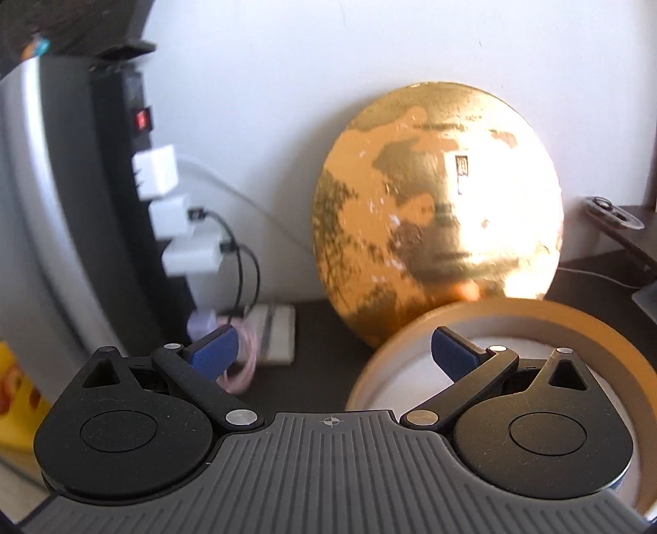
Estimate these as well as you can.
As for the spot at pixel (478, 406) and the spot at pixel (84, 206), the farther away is the spot at pixel (84, 206).
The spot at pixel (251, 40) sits 27.9 cm from the camera.
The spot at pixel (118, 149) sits 22.2 cm from the camera.
